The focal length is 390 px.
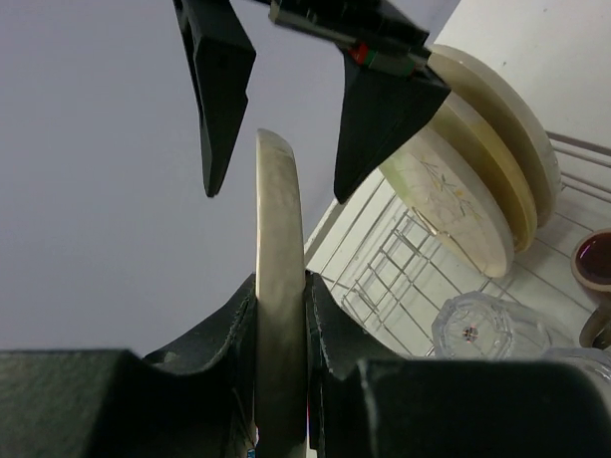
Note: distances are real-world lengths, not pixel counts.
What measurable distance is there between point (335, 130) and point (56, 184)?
1.564 ft

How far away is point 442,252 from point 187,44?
1.289 feet

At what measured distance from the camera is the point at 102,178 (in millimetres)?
631

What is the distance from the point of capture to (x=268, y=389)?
0.10 metres

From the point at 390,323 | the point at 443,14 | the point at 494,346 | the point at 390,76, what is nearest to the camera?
the point at 390,76

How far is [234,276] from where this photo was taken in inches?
31.43

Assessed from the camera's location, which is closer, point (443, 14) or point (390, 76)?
point (390, 76)

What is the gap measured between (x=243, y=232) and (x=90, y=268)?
28.2 centimetres

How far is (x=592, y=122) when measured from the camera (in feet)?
1.30

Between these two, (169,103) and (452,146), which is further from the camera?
(169,103)

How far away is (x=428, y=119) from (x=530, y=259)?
0.25 metres

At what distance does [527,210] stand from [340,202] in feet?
0.52

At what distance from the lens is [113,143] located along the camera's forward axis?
24.12 inches

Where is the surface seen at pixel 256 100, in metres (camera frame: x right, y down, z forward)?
(-0.082, -0.216, 0.652)

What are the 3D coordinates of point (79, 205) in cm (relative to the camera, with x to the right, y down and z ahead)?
(-37.5, -3.9, 63.9)

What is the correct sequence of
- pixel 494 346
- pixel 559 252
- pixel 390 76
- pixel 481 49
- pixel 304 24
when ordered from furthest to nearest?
pixel 481 49 → pixel 559 252 → pixel 494 346 → pixel 390 76 → pixel 304 24

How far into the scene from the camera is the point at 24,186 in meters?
0.60

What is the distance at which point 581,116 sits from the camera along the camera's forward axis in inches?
16.01

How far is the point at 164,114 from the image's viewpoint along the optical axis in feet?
2.02

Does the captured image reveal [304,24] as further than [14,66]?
No

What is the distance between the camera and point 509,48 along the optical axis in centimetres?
52.5

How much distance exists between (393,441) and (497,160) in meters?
0.29

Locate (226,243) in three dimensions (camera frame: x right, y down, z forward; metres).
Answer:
(-0.153, 0.028, 0.758)
